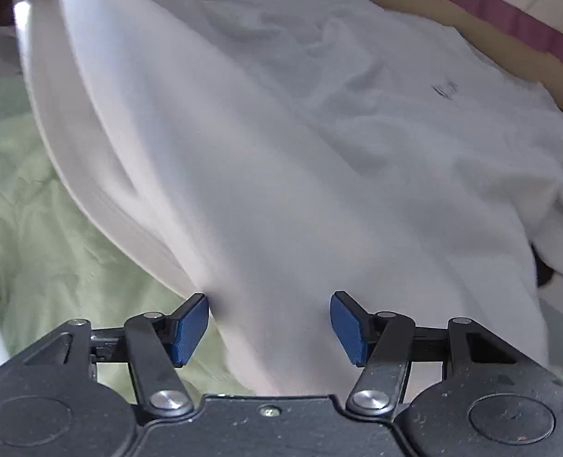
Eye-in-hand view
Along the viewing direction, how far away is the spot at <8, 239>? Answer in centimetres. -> It's roughly 19.6 cm from the lens.
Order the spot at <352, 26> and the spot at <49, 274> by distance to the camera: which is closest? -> The spot at <49, 274> is in front.
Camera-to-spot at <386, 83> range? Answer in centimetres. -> Looks like 35.0 cm.
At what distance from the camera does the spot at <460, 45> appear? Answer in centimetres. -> Approximately 40.7 cm.
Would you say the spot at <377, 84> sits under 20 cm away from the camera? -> no
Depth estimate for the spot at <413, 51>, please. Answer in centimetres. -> Depth: 40.0 cm.
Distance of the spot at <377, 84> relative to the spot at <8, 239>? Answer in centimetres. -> I'd say 38.5 cm.
